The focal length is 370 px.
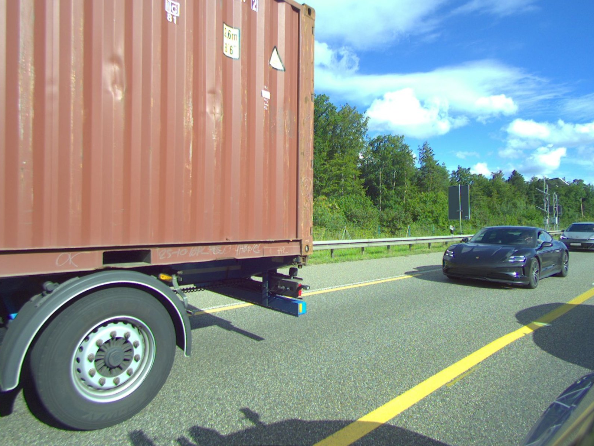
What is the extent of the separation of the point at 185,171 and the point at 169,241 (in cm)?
56

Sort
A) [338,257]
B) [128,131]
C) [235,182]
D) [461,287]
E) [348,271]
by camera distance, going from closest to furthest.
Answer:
[128,131]
[235,182]
[461,287]
[348,271]
[338,257]

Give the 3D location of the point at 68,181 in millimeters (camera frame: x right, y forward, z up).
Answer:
(-1526, 2348, 266)

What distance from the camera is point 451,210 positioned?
2347 centimetres

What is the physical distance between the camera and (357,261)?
44.1 feet

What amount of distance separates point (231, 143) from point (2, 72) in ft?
5.49

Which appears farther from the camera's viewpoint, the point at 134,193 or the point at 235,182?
the point at 235,182

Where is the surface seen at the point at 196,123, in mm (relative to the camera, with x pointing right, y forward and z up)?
(-837, 2997, 796)

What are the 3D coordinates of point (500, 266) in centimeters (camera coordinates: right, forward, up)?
(454, 866, -94)

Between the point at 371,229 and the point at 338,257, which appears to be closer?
the point at 338,257

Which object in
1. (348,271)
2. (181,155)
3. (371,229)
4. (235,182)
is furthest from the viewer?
(371,229)

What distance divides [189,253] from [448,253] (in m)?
8.17

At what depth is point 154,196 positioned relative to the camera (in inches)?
109

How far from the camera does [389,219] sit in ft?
111

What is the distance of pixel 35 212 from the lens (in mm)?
2190

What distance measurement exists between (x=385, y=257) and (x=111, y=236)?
13.8m

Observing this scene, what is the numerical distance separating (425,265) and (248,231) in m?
10.4

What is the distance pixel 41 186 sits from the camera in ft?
7.27

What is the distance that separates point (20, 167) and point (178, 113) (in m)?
1.17

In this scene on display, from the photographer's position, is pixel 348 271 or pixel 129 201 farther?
pixel 348 271

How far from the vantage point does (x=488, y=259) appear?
8855 millimetres

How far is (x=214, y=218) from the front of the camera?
124 inches

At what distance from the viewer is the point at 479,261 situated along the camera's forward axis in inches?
349
